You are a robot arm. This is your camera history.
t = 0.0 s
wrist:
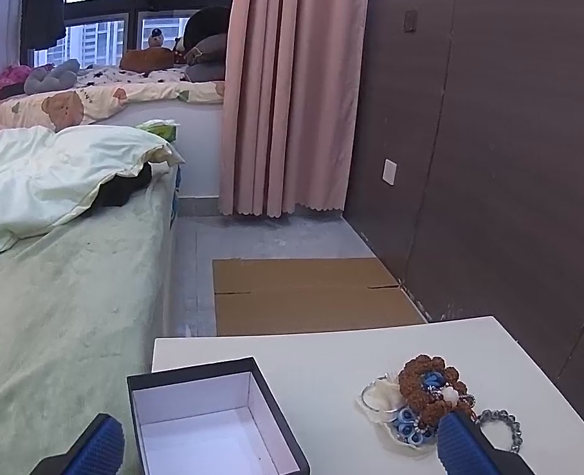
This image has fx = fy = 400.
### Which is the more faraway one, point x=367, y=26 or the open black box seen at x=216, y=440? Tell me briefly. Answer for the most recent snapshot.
Point x=367, y=26, I'd say.

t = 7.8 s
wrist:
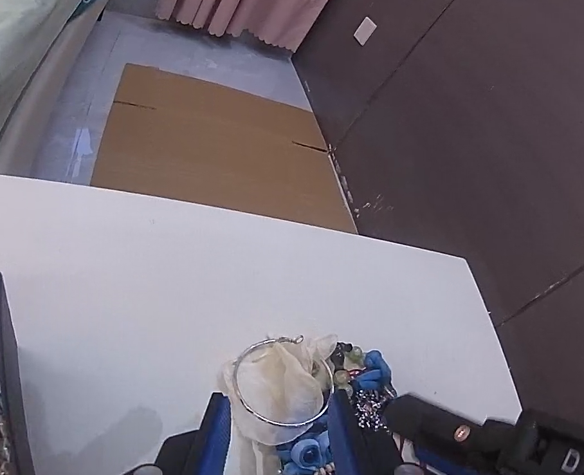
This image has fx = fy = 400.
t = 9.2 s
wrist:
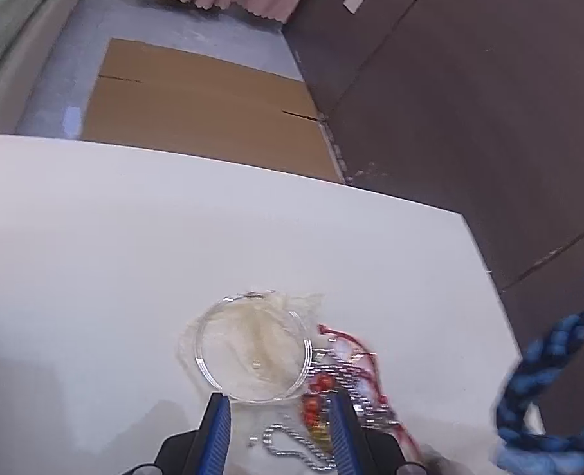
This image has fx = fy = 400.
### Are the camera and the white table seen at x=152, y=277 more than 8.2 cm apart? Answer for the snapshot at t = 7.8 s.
Yes.

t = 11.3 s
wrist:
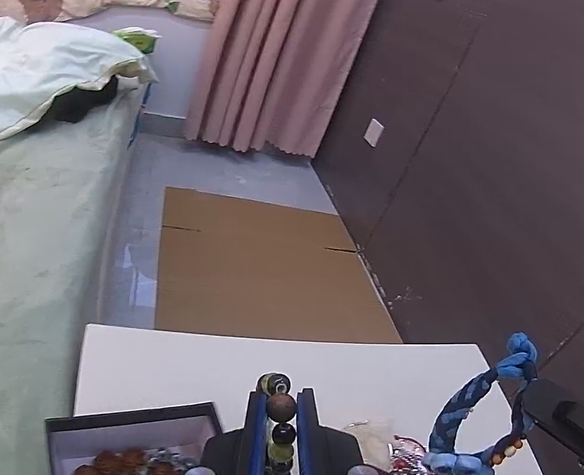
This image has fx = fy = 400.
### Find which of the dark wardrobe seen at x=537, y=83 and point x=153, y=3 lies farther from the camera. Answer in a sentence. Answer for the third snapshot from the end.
Point x=153, y=3, it's more distant.

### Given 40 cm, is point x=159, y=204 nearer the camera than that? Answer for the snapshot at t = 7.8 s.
Yes.

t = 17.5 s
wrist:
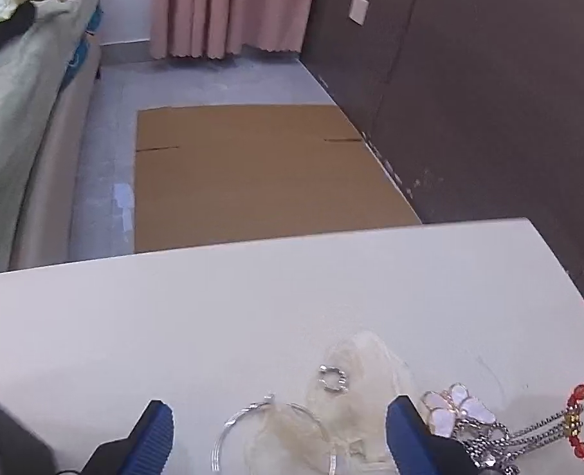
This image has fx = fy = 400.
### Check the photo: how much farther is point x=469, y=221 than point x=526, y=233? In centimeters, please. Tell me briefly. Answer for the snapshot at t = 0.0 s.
Approximately 22.9 cm.

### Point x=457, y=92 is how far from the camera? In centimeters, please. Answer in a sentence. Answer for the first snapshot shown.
I'd say 110.9 cm.

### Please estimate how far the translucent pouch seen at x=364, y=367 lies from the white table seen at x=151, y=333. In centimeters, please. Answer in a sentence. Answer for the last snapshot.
They're about 10.6 cm apart.

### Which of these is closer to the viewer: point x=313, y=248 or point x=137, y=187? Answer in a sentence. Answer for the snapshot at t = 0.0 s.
That's point x=137, y=187.

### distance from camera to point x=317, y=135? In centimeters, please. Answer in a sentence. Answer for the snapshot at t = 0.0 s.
It's roughly 179.5 cm from the lens.

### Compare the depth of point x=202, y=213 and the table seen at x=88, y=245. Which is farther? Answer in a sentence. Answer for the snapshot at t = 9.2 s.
That's point x=202, y=213.

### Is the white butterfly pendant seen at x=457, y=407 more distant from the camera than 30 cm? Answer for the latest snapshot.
No.

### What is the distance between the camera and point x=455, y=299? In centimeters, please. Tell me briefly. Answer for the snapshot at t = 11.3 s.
Looks like 96.2 cm.

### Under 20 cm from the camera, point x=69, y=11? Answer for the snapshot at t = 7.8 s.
No.

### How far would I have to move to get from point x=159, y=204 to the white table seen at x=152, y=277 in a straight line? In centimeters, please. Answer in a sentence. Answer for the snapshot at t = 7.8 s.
It's about 5.4 cm.

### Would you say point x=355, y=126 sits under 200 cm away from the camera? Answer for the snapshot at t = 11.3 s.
Yes.

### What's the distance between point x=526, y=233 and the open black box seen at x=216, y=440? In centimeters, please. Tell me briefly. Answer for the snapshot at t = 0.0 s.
87.2 cm

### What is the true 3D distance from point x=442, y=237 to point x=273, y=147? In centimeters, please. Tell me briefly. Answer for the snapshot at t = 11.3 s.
Around 117.4 cm.

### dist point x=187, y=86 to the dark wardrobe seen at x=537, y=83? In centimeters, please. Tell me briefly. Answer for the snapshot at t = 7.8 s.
Roughly 98.7 cm in a straight line.

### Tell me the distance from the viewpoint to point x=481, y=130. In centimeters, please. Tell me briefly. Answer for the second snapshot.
Estimated at 77.9 cm.

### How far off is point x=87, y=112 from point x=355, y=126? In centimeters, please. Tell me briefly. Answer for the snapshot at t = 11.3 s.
Approximately 114.0 cm.

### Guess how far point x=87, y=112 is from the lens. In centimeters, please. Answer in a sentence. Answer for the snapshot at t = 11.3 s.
That's 65.6 cm.

